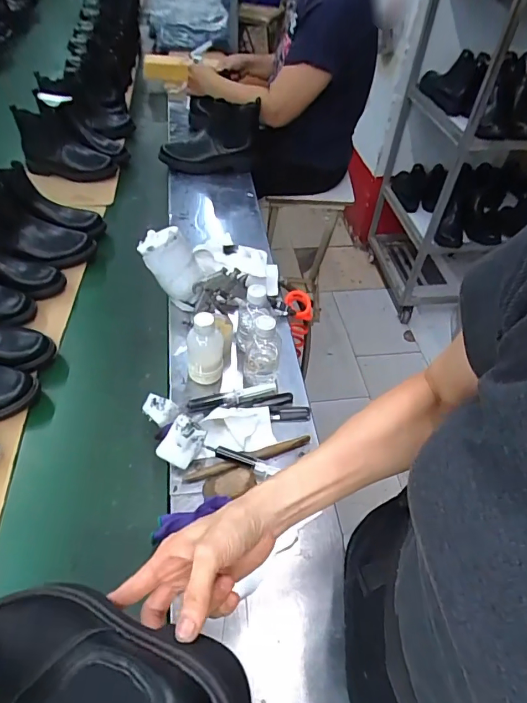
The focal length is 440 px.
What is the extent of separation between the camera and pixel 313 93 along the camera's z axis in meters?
1.16

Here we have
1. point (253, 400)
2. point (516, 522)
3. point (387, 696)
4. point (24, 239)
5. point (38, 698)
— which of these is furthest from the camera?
point (24, 239)

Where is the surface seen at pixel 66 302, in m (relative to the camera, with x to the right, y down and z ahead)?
(-0.410, -0.102, 0.913)

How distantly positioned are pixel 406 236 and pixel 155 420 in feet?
6.77

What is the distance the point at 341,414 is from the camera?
1.75 m

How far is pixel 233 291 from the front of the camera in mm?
822

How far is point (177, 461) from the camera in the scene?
627 millimetres

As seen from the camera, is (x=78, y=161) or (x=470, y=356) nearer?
(x=470, y=356)

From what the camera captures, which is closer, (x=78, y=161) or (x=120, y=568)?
(x=120, y=568)

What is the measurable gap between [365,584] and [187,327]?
548 mm

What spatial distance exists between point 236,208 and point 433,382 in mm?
920

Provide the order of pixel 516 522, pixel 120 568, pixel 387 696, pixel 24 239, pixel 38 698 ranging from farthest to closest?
pixel 24 239 → pixel 120 568 → pixel 387 696 → pixel 38 698 → pixel 516 522

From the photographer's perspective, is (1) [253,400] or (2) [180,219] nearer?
(1) [253,400]

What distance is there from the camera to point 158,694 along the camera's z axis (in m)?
0.26

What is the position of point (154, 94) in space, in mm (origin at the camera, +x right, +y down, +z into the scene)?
(-417, -986, 1684)

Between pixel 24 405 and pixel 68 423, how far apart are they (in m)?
0.08

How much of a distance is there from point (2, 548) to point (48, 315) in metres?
0.44

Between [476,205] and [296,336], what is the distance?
1286 millimetres

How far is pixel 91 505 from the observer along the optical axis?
661 millimetres

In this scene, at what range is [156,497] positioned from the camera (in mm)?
624

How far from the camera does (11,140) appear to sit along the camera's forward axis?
1210mm

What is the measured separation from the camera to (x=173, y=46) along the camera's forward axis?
6.104 ft

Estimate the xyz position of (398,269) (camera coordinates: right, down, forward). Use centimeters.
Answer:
(73.8, -44.5, 239.5)
